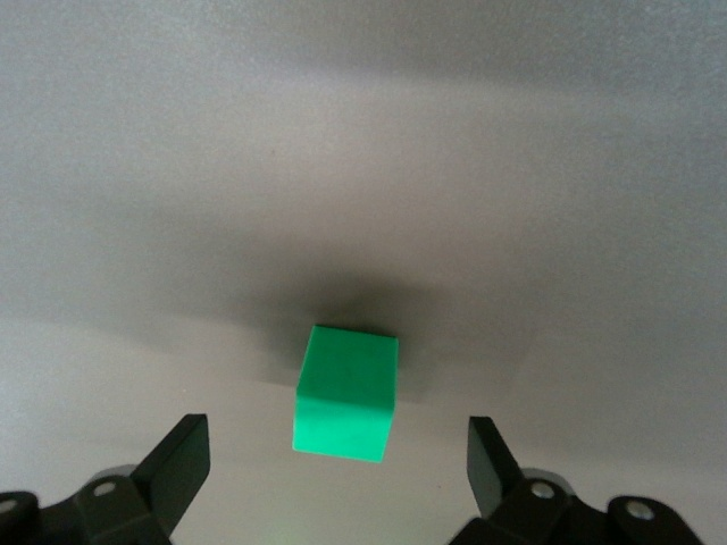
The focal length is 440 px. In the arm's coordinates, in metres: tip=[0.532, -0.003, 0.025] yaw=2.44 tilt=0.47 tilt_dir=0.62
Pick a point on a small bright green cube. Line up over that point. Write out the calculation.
Small bright green cube: at (347, 393)
Spot straight below the gripper: (338, 443)
Error right in the picture ≈ 0.003 m
Error up in the picture ≈ 0.024 m
Picture right, in the arm's axes = (cos(yaw), sin(yaw)) = (cos(2.44), sin(2.44)) = (-0.764, 0.645)
Picture up, in the arm's axes = (-sin(yaw), cos(yaw)) = (-0.645, -0.764)
Move = error right × picture right + error up × picture up = 0.003 × (-0.764, 0.645) + 0.024 × (-0.645, -0.764) = (-0.018, -0.016) m
New position = tip + move = (0.532, -0.003) + (-0.018, -0.016) = (0.514, -0.019) m
Distance to move = √((-0.018)² + (-0.016)²) = 0.024 m
Already lined up (within 0.02 m)? 0.024 ≥ 0.02, so no
